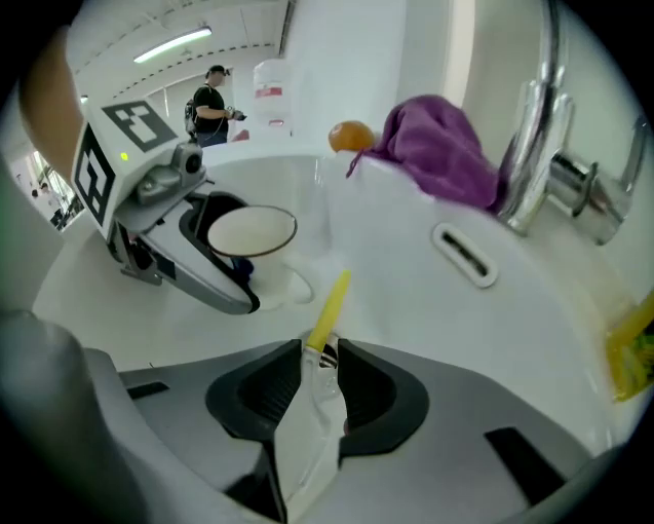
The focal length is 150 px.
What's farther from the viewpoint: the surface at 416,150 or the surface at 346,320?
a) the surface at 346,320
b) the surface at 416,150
a
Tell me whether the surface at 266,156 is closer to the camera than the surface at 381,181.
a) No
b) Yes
a
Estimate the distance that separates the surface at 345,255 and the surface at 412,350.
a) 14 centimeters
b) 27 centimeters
a
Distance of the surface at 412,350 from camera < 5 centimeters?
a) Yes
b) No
b
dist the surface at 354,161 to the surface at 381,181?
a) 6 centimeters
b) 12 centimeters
a
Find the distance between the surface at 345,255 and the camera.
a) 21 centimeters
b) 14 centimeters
a
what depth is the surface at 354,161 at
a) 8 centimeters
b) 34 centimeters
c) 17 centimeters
c
